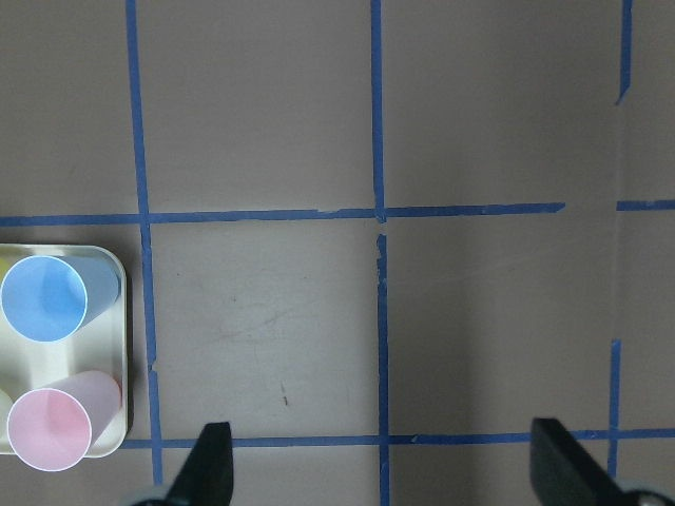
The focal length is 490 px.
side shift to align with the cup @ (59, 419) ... 29 centimeters to the left
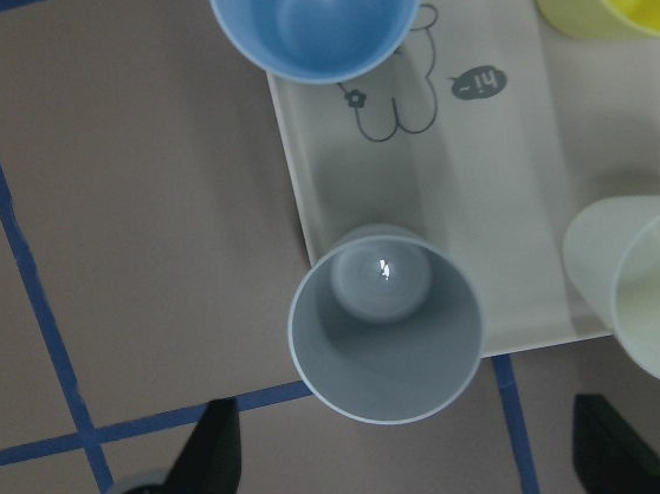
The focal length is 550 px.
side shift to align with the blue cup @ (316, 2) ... 4 centimeters to the left
